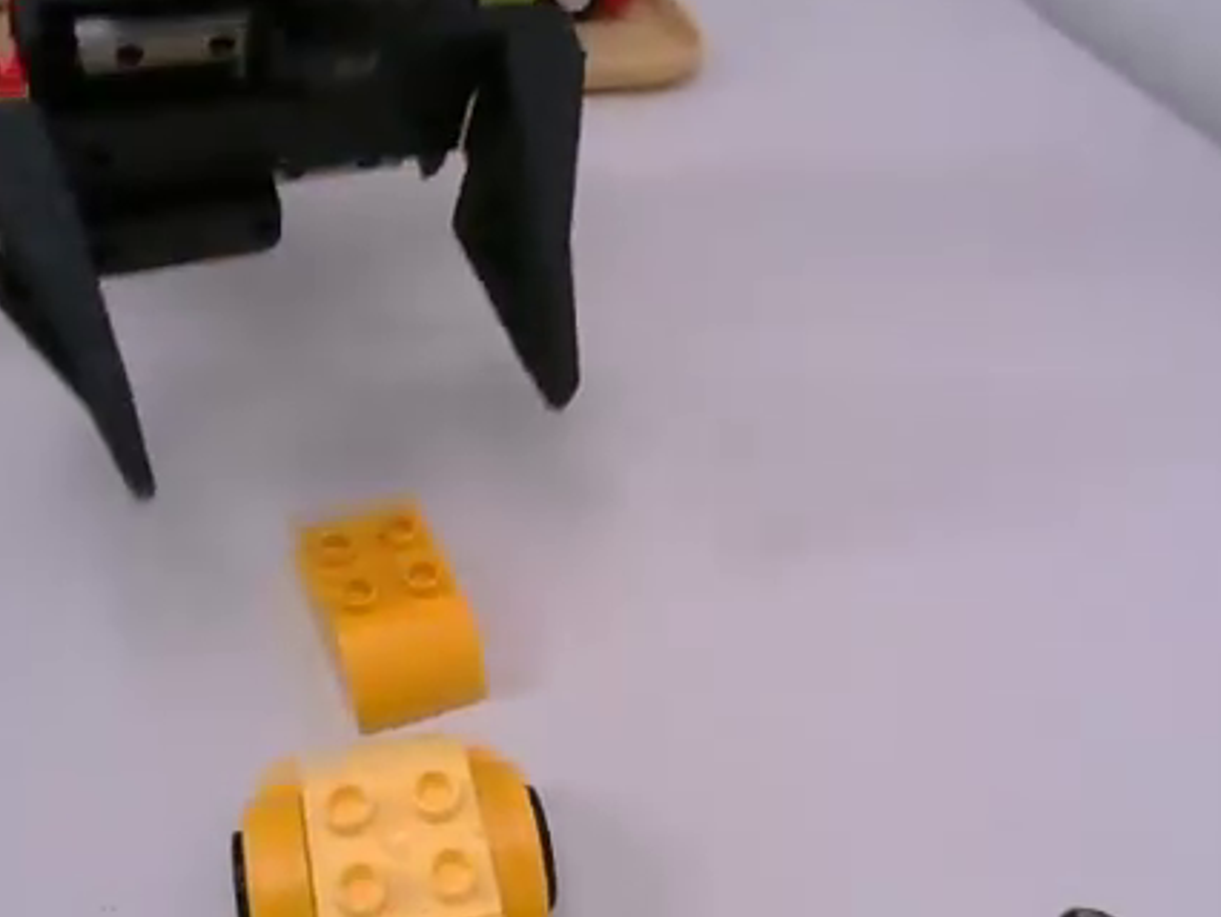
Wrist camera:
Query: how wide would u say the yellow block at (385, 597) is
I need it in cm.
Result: 3.3 centimeters
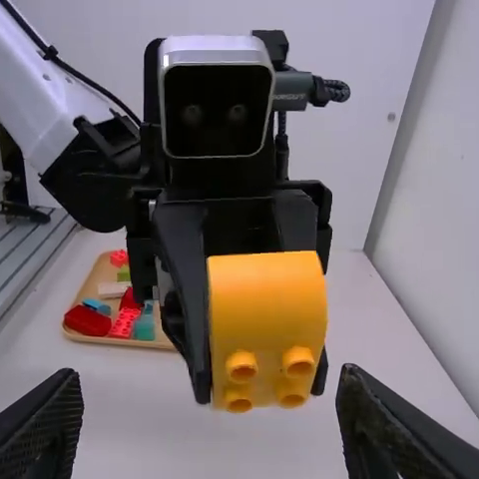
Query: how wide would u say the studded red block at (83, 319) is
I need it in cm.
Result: 3.8 centimeters
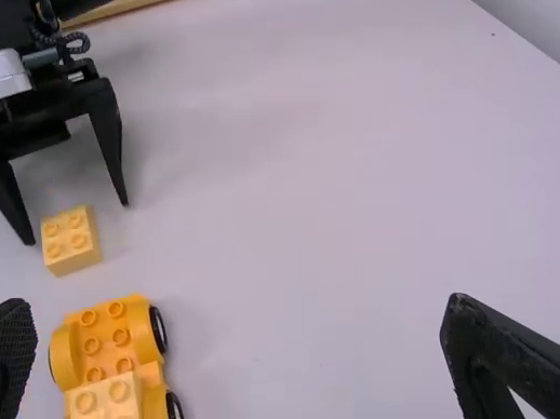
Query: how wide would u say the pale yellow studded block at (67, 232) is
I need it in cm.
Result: 3.4 centimeters
